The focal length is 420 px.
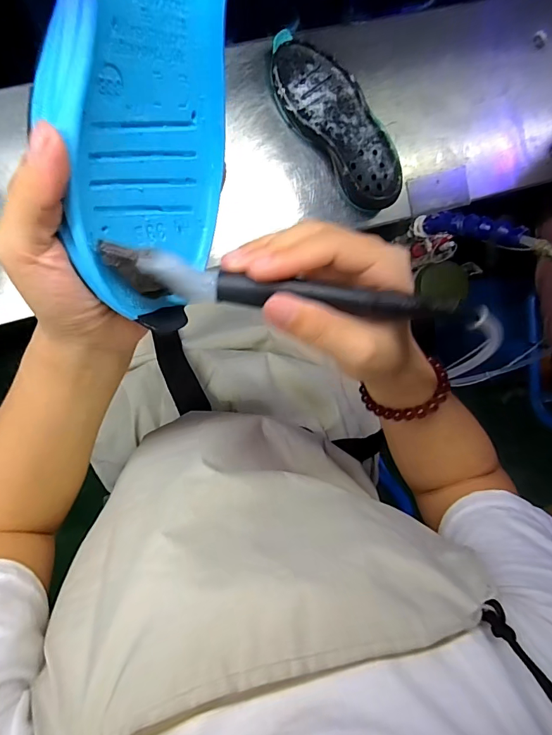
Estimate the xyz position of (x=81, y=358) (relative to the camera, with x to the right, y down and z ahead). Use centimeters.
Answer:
(-10.1, -0.5, 21.7)

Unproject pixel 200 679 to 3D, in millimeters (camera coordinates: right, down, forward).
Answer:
(-27, 113, 150)

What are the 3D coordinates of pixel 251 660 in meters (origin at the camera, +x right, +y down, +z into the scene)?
(-0.009, 0.110, 0.156)

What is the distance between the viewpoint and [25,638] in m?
0.20

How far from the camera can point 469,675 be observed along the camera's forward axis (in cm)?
17.1

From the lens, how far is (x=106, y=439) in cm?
49.1

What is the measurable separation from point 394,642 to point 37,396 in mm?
211

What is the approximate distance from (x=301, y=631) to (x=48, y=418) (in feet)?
0.57

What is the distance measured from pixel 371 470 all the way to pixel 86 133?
0.42 meters

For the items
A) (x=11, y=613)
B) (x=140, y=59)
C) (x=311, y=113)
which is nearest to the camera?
(x=140, y=59)

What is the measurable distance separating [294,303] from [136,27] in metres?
0.13

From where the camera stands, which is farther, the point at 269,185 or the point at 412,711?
the point at 269,185

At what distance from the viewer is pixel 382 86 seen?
52.1 centimetres

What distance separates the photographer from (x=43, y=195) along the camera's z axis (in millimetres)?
155

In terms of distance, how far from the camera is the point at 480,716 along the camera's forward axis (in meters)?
0.16

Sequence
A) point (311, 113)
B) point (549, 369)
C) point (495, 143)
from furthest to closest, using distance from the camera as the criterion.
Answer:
point (549, 369) → point (495, 143) → point (311, 113)

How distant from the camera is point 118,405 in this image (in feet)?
1.54

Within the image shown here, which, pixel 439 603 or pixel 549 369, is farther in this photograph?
pixel 549 369

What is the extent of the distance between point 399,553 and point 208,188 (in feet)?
0.71

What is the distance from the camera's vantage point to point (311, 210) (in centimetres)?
52.9

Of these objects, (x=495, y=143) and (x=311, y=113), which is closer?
(x=311, y=113)

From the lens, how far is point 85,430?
258mm

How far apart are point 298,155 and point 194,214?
1.122 feet
